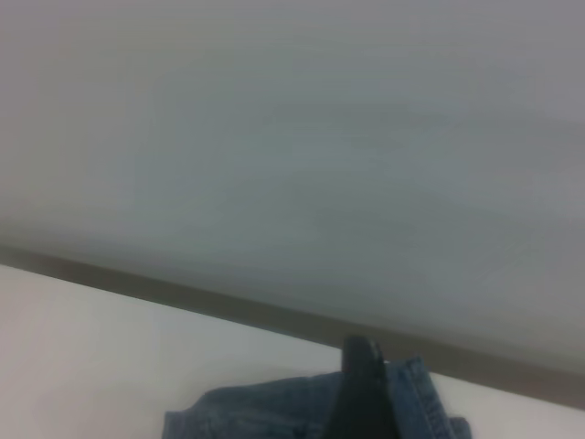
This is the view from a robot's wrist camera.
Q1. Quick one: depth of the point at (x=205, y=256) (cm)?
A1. About 71.5 centimeters.

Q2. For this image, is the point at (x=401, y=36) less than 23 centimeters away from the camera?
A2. No.

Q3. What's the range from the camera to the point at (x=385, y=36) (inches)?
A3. Looks like 16.6 inches.

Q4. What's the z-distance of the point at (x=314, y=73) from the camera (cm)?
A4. Roughly 46.5 centimeters.

